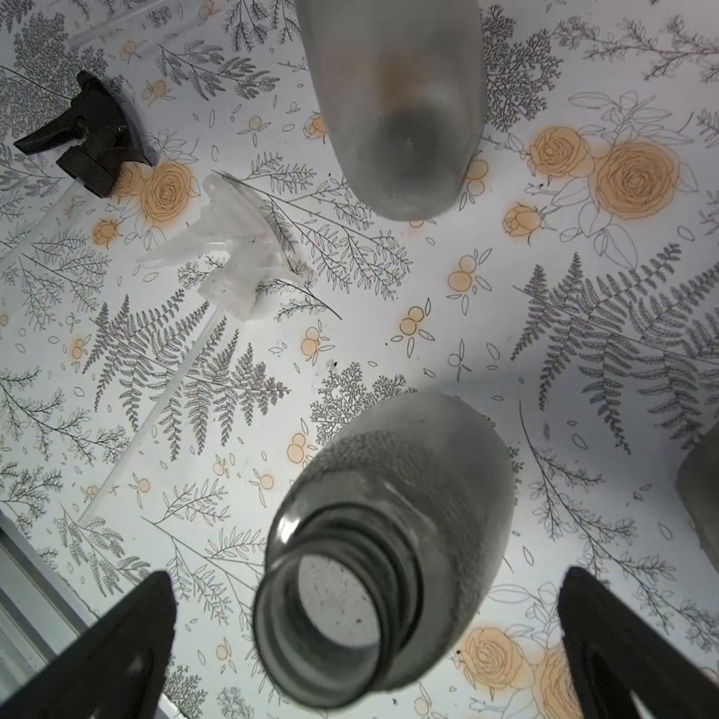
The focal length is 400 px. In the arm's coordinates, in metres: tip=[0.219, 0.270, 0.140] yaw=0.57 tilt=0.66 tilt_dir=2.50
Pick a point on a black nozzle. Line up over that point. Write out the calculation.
Black nozzle: pixel (82, 141)
Spot straight below the gripper: (427, 501)
Gap right in the image ≈ -0.251 m
Gap up in the image ≈ 0.232 m
Image right, in the arm's axes = (cos(yaw), sin(yaw)) = (cos(0.57), sin(0.57)) = (0.842, 0.540)
Image up, in the arm's axes = (-sin(yaw), cos(yaw)) = (-0.540, 0.842)
Move = gap right × image right + gap up × image up = -0.251 × (0.842, 0.540) + 0.232 × (-0.540, 0.842) = (-0.337, 0.060) m
New position = tip + move = (0.219, 0.270) + (-0.337, 0.060) = (-0.118, 0.330) m
Distance to move = √((-0.337)² + 0.060²) = 0.342 m
Lined up before the move (within 0.02 m)? 0.342 ≥ 0.02, so no
